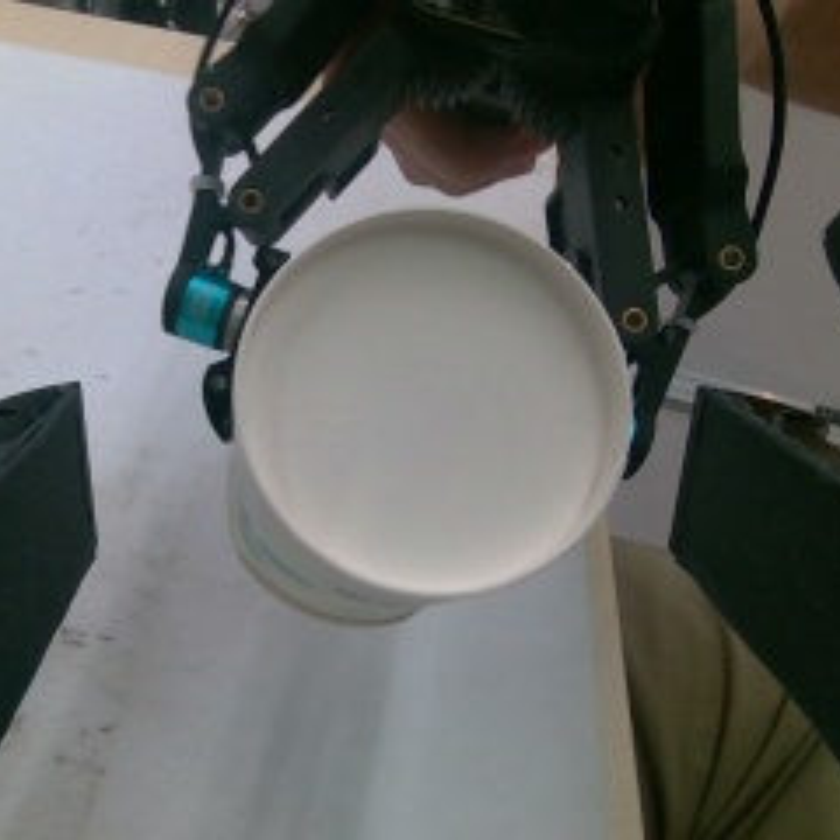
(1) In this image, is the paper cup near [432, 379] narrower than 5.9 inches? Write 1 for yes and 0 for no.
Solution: 1
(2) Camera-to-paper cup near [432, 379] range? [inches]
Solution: The depth is 4.8 inches.
